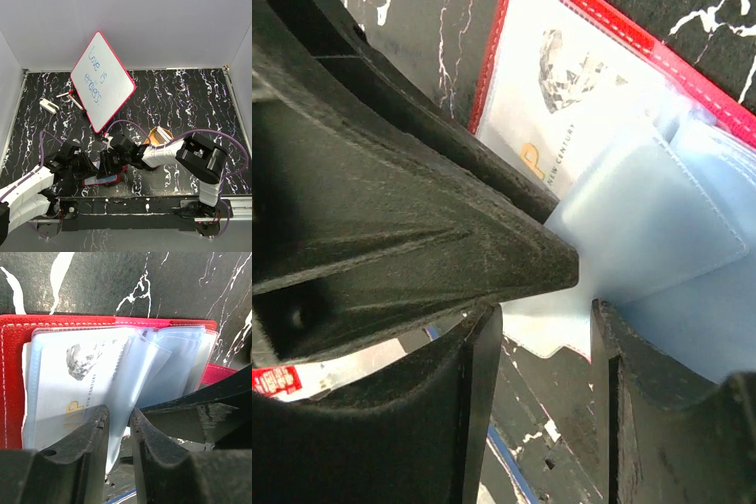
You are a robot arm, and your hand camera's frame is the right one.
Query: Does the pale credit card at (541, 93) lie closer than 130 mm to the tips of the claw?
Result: Yes
